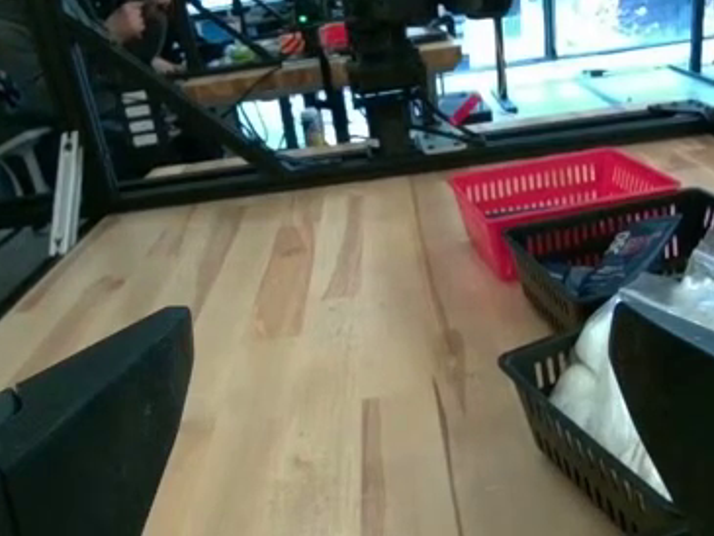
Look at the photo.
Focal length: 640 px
The photo places the spot at column 415, row 245 at a depth of 23 in.
Along the camera's viewing axis, the spot at column 372, row 90 is 28 in out.
Weighing the spot at column 204, row 472 against the spot at column 278, row 173 for camera distance, the nearer is the spot at column 204, row 472.
Of the spot at column 611, row 235 and the spot at column 634, row 386, the camera is farther from the spot at column 611, row 235.
From the viewpoint of this photo, the spot at column 511, row 323 is 17 in away.
The distance of the spot at column 372, row 90 from the spot at column 511, row 323 is about 14 in.
